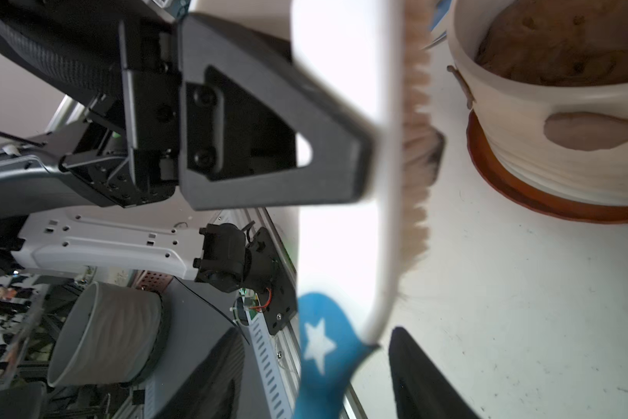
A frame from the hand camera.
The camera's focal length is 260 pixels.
[INFO] gap fingertips the brush near (346, 257): 2 inches
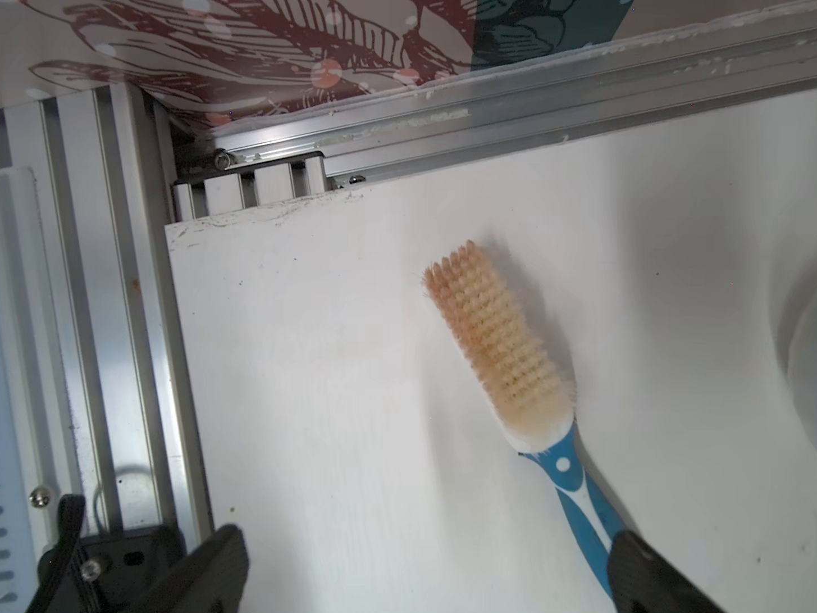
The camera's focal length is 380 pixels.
[INFO] gap fingertips the brush near (505, 350): 3 inches
